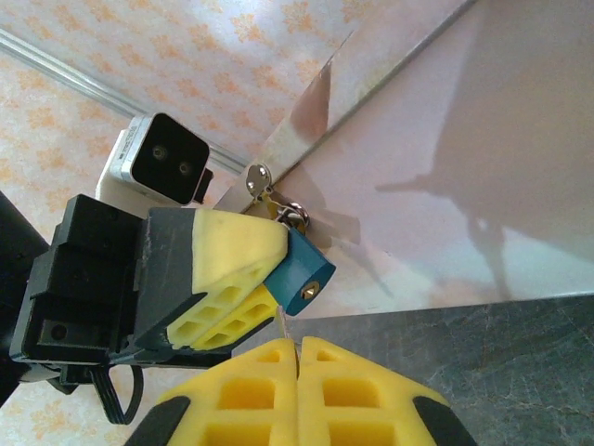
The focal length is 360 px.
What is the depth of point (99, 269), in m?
0.157
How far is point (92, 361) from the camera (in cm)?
15.6
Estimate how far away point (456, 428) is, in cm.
5.6
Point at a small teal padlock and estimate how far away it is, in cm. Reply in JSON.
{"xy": [303, 273], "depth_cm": 13.2}
